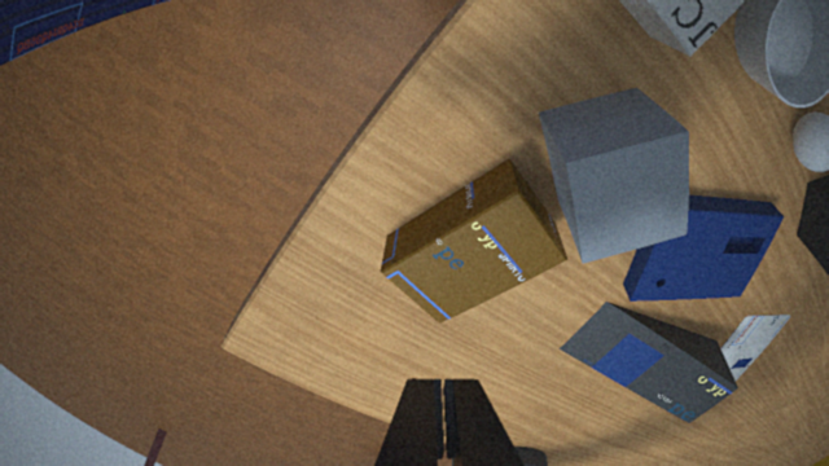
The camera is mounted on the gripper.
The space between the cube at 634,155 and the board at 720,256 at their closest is 1.1 cm.
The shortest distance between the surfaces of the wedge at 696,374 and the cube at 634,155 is 7.1 cm.
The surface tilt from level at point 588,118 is 90 deg.
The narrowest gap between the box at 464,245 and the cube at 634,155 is 0.6 cm.
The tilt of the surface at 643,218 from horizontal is 0 deg.
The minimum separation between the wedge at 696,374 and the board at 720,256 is 1.4 cm.
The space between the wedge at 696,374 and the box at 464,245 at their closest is 6.3 cm.
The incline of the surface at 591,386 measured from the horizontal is 0 deg.
